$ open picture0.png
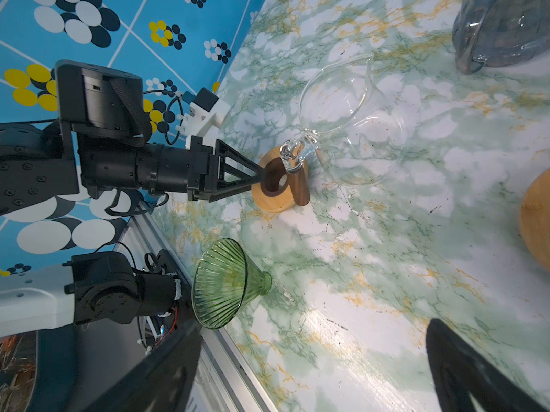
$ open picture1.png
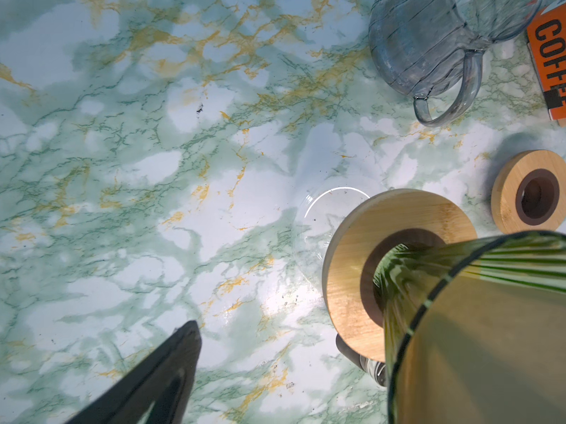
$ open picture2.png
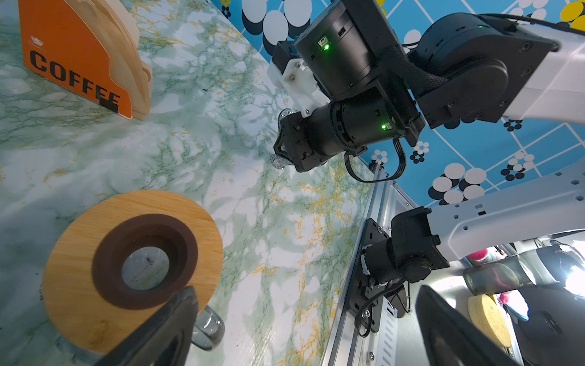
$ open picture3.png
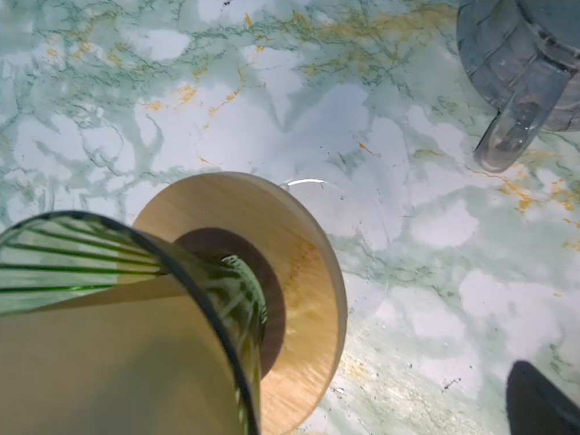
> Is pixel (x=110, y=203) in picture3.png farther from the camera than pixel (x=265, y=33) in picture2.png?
no
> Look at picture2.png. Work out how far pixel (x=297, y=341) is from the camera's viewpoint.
0.301 meters
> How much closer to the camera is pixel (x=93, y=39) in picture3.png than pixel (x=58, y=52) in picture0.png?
0.163 meters
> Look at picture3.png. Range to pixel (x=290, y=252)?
0.144 meters
